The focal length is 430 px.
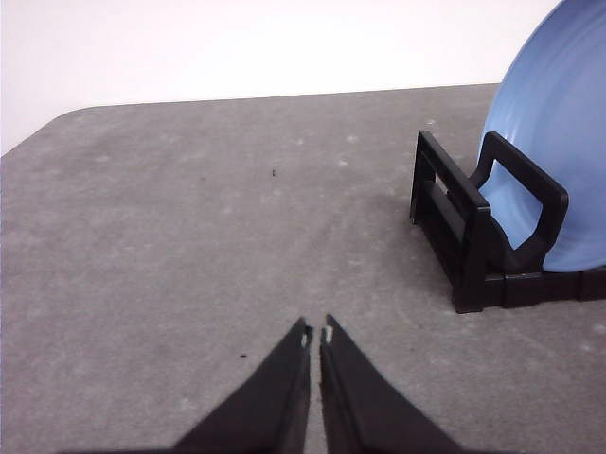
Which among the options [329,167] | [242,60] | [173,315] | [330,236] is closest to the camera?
[173,315]

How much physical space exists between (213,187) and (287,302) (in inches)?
7.68

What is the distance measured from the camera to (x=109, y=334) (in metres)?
0.28

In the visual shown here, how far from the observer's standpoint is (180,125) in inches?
23.88

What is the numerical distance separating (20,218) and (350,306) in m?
0.34

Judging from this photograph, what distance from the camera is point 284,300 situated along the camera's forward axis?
0.978 ft

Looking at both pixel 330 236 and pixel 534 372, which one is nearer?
pixel 534 372

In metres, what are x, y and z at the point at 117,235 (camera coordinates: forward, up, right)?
(0.380, -0.008, -0.173)

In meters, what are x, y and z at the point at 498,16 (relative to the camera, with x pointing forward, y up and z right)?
(0.644, 0.313, 0.273)

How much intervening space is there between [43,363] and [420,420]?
0.879 ft

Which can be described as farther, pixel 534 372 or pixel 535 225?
pixel 535 225

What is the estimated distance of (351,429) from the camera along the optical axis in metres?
0.07

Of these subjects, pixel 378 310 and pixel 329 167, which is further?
pixel 329 167

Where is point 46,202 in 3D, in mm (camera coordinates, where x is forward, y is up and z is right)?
(436, 23, -270)

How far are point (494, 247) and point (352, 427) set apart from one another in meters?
0.25

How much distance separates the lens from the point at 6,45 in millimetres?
646

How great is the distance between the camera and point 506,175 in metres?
0.33

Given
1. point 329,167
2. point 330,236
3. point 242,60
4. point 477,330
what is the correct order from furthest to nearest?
point 242,60
point 329,167
point 330,236
point 477,330

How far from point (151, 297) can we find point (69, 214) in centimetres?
17.0

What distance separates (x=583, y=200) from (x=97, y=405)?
32.5cm

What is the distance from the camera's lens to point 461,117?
0.57m

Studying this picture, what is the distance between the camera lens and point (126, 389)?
245 millimetres

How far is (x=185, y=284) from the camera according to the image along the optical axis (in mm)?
319
